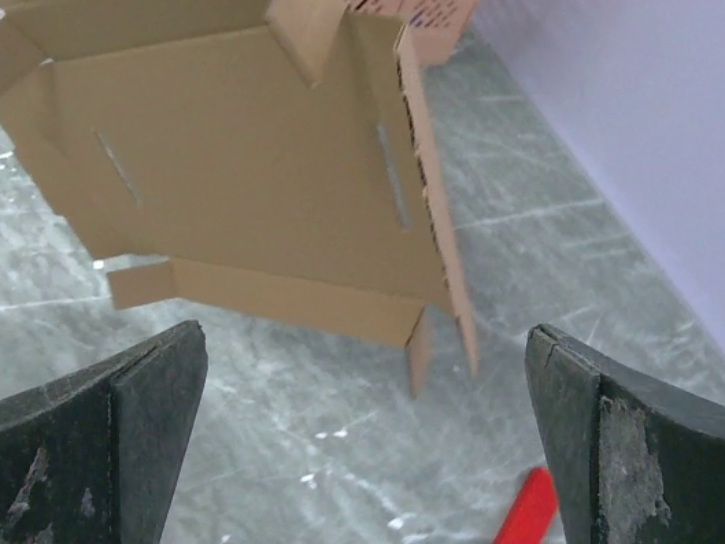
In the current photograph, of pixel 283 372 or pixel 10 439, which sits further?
pixel 283 372

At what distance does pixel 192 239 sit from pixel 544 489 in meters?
0.331

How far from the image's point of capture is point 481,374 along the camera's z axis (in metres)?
0.467

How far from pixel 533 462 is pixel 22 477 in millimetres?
438

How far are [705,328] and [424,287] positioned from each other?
0.440 metres

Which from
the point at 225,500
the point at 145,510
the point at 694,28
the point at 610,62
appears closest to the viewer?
the point at 145,510

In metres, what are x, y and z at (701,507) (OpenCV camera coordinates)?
(0.042, 0.029, 0.065)

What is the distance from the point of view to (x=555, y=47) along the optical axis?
0.583 metres

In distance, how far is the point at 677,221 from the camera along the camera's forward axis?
54.4 centimetres

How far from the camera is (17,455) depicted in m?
0.077

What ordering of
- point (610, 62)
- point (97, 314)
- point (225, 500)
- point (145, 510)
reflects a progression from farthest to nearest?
point (610, 62) → point (97, 314) → point (225, 500) → point (145, 510)

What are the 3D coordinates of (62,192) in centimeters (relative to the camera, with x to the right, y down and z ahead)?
(-19.5, -5.2, 35.7)

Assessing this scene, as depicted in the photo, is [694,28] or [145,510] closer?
[145,510]

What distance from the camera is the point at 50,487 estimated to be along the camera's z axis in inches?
3.29

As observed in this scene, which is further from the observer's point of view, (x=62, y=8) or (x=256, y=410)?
(x=256, y=410)

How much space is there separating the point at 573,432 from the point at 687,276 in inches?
21.38

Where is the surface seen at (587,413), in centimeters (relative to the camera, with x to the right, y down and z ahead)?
(4.3, 2.7, 10.1)

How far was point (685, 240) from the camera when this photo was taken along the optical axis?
54.5cm

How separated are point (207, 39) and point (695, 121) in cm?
46.5

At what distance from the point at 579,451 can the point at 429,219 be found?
5.34 inches

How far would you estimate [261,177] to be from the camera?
26.8 centimetres

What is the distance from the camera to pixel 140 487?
112mm

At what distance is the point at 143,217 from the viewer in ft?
1.150
